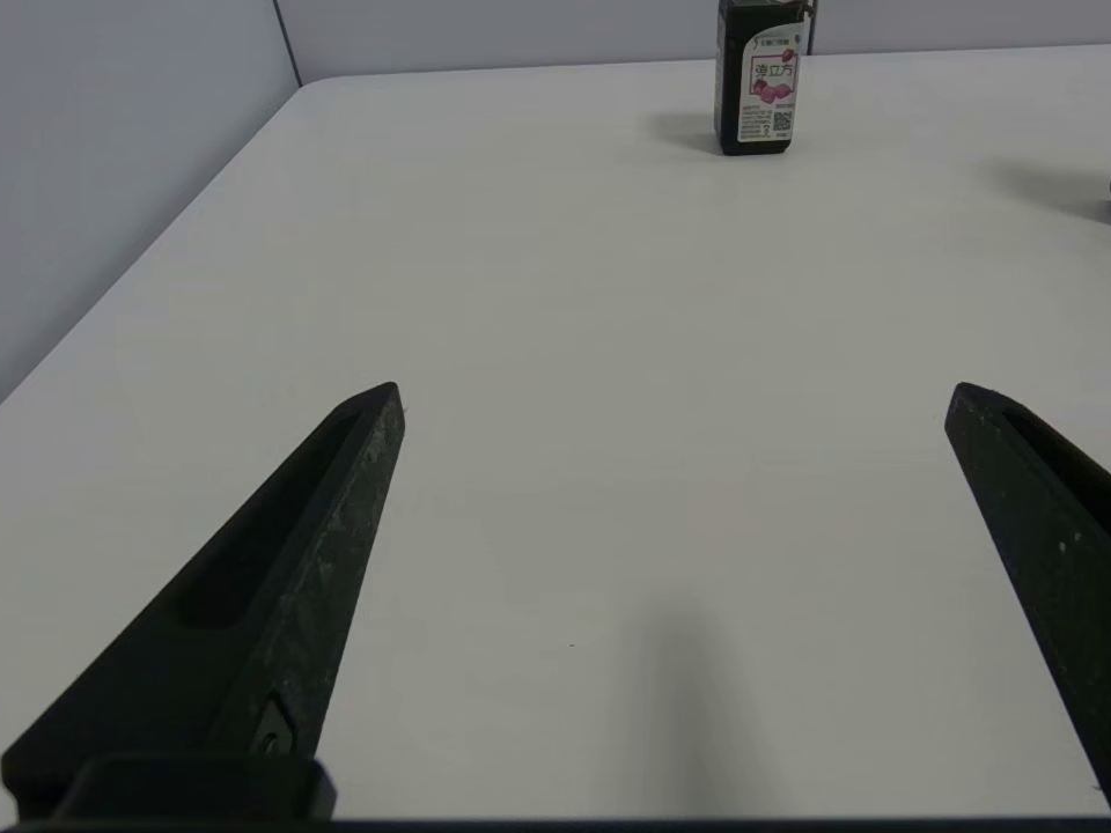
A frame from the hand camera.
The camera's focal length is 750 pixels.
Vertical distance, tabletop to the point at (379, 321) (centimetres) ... 0.0
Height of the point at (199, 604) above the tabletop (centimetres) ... 12.6
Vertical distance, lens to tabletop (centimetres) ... 19.1
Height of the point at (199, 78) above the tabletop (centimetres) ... 4.4
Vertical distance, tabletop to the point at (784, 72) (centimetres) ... 4.8
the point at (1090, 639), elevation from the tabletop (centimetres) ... 11.0
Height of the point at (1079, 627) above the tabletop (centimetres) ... 10.9
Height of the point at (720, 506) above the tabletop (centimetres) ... 0.0
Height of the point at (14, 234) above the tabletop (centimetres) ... 3.8
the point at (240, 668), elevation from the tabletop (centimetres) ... 13.0
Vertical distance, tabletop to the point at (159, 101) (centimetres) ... 4.8
